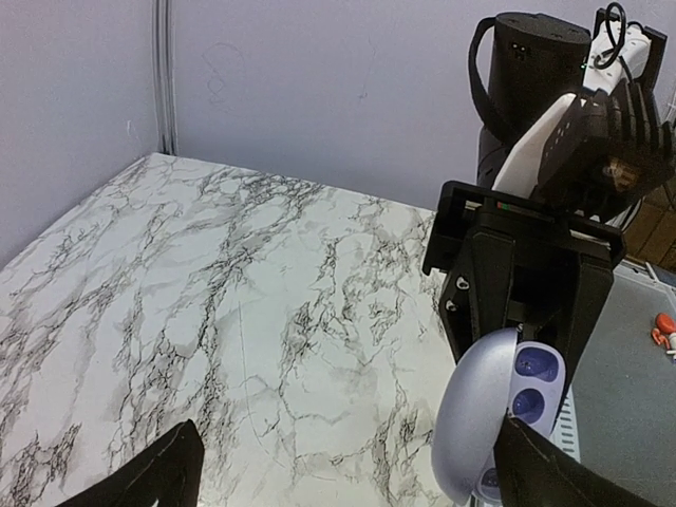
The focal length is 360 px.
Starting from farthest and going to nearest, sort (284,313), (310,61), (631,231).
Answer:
(631,231) → (310,61) → (284,313)

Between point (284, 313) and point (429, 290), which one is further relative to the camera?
point (429, 290)

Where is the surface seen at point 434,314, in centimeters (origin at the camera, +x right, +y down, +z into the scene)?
(11.8, 7.0, 45.6)

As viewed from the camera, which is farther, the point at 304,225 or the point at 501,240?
the point at 304,225

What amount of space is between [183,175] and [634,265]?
1005 millimetres

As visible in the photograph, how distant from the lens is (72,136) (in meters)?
0.489

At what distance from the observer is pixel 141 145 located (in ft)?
2.242

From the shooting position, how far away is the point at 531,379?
0.112 m

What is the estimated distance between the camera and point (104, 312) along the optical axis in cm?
37.8

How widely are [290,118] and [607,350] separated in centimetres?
70.5

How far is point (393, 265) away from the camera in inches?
20.41

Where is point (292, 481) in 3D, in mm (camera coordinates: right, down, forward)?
(-47, 197, 276)

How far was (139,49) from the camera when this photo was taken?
1.864ft

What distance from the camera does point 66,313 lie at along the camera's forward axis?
362mm

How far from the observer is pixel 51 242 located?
0.451 m

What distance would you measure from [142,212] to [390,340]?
454mm

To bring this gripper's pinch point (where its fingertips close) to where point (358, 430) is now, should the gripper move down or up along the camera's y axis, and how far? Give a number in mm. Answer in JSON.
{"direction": "down", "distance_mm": 113}

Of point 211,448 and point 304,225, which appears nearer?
point 211,448

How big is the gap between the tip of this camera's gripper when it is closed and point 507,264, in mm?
94

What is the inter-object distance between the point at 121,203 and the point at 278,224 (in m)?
0.299

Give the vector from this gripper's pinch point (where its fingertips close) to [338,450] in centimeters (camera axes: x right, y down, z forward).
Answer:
(-0.7, 12.6, 21.2)

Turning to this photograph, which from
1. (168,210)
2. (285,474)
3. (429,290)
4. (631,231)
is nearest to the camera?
(285,474)

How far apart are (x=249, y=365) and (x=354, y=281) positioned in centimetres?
18.7

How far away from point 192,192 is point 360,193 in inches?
12.32

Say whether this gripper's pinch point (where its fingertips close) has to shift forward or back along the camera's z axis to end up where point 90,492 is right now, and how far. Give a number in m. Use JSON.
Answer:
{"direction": "back", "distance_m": 0.042}

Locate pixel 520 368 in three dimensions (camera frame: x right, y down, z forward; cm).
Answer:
(6.5, 4.0, 11.7)

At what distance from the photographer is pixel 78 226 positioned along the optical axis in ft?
1.606
